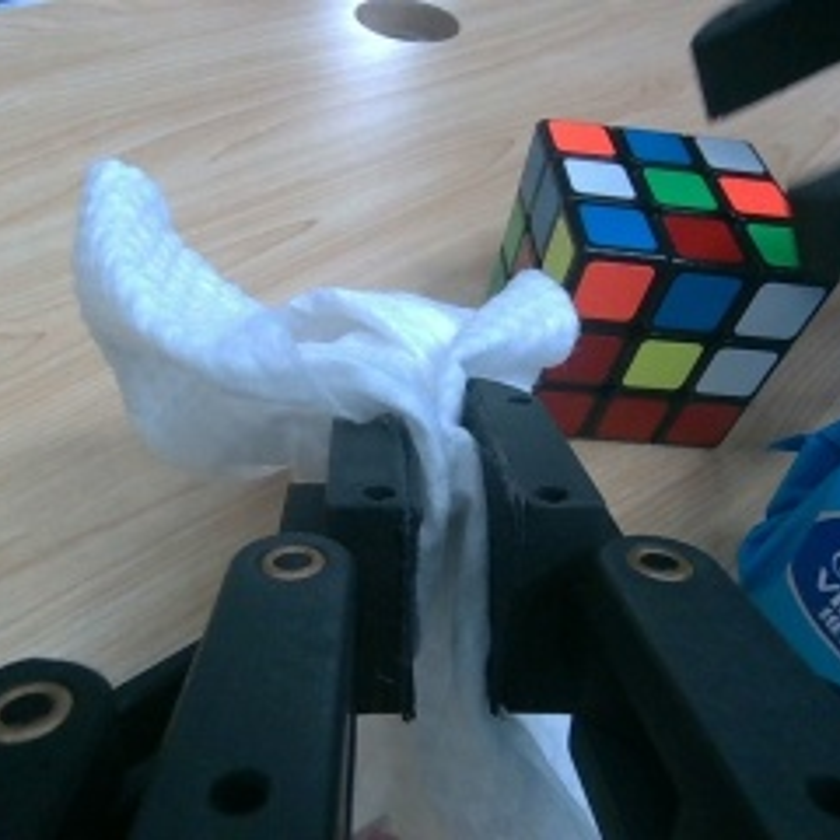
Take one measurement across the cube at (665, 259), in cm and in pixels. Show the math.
Physical size ≈ 7.4 cm
Opposite edges: (644, 440), (680, 134)
Apparent size = sqrt((680 - 644)^2 + (440 - 134)^2) = 308 px
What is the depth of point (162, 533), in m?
0.163
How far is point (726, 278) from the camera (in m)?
0.155
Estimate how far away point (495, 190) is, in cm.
26.6
